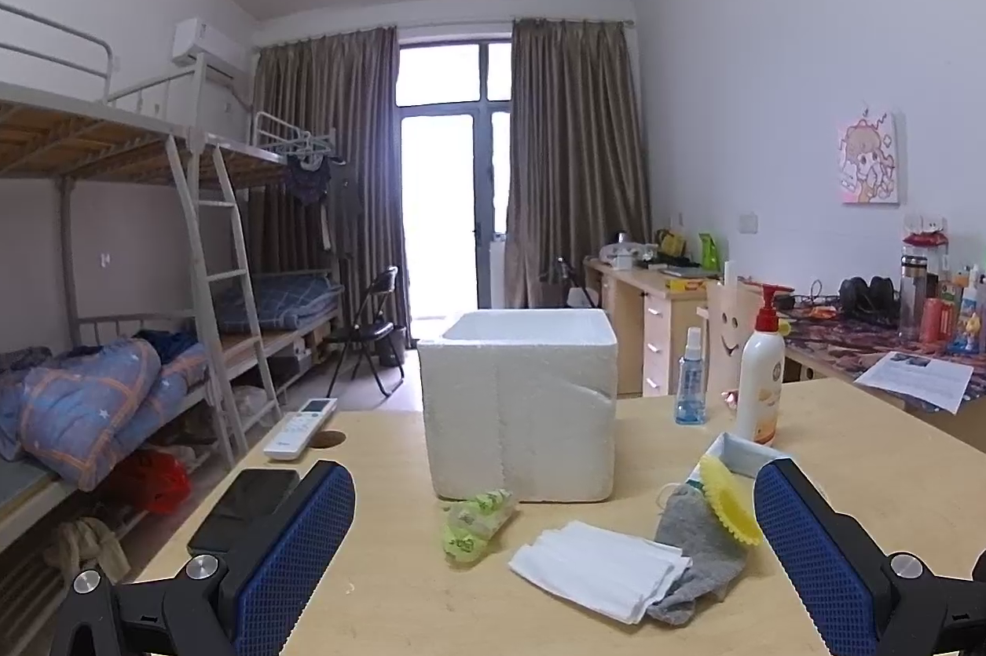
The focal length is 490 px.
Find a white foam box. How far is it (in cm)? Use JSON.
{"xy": [520, 390], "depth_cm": 42.3}
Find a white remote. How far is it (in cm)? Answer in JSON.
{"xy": [289, 439], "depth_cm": 52.9}
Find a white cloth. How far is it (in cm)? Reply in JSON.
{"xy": [612, 574], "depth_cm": 31.7}
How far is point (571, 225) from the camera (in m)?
3.783
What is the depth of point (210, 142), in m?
1.610
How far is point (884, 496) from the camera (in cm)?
39.4
